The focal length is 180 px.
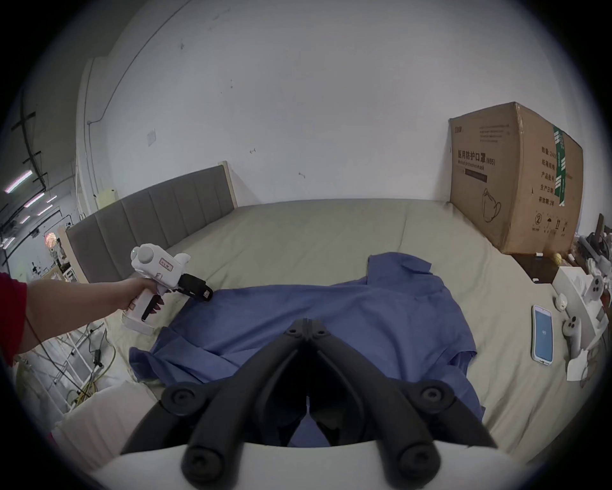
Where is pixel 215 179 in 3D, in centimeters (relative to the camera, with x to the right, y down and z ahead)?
(-63.8, -46.3, 112.6)

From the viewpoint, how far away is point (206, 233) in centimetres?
88.7

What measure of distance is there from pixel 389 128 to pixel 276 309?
1.044m

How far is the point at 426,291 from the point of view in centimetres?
32.3

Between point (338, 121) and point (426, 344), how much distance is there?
1.090 meters

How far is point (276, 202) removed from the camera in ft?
4.157

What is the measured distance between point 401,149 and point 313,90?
61.7 cm

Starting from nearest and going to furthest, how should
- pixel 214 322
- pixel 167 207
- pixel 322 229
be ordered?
pixel 214 322 < pixel 322 229 < pixel 167 207

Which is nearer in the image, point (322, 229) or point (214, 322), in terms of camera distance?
point (214, 322)

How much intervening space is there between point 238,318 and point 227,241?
472mm

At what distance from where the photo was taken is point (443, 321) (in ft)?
0.830

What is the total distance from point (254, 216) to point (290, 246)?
49.5 cm

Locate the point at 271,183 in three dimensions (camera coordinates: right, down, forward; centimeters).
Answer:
(-23.7, -43.1, 120.4)

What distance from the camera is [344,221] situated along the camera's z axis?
73.1cm

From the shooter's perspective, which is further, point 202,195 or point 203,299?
point 202,195

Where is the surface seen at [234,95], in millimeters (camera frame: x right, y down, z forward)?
(-511, -1072, 936)

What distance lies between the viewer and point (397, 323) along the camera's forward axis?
27.8 cm

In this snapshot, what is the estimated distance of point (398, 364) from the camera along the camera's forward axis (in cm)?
21.3

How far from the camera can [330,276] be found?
433mm

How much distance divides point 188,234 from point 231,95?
1029 mm

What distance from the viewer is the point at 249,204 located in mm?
1349

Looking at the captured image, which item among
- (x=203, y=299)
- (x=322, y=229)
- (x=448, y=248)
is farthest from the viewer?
(x=322, y=229)

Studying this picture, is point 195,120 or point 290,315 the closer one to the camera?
point 290,315
